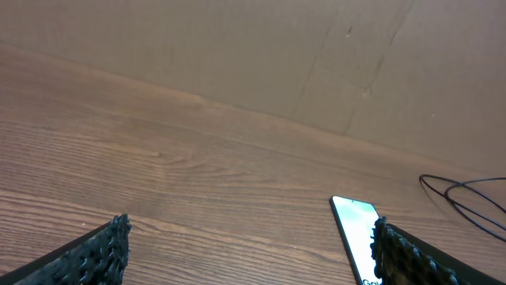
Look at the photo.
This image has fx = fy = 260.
From the fingertips, how far forward (along the gripper axis) is the phone at (356, 214)?
approx. 9.0 inches

need to line the fingers up with the phone at (356, 214), which way, left or right?
right

